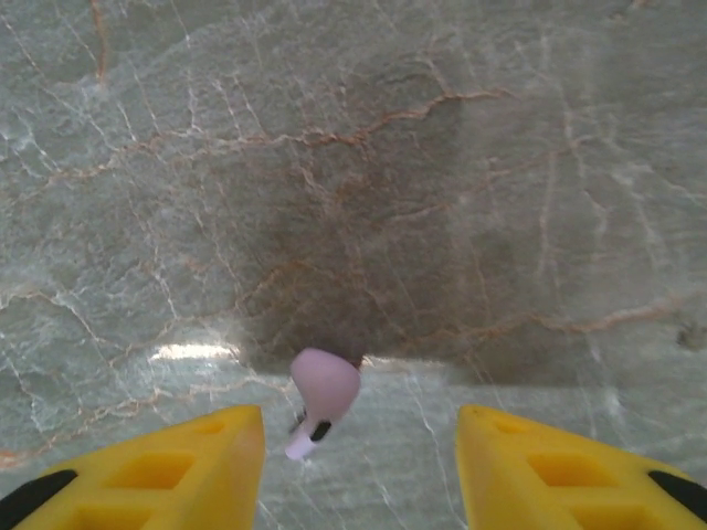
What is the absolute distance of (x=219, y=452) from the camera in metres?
0.07

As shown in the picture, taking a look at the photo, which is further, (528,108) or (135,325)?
(135,325)

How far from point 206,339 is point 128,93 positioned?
57mm

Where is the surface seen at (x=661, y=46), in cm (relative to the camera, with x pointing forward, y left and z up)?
(8.0, -5.7, 4.0)

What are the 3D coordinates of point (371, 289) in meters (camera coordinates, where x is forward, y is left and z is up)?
(0.099, -0.003, -0.007)

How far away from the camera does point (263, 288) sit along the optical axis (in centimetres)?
10.0

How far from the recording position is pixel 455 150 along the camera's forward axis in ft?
0.29

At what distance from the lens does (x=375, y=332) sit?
10.2cm

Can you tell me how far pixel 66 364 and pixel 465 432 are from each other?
3.92 inches

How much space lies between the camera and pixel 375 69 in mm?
85

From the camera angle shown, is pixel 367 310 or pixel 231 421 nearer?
pixel 231 421

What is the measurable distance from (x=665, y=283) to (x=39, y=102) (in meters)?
0.14

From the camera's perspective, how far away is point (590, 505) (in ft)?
0.19

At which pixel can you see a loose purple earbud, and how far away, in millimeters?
(324,393), 94 millimeters

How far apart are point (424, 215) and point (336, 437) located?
0.203 ft

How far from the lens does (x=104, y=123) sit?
0.298 feet

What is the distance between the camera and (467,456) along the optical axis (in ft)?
0.28
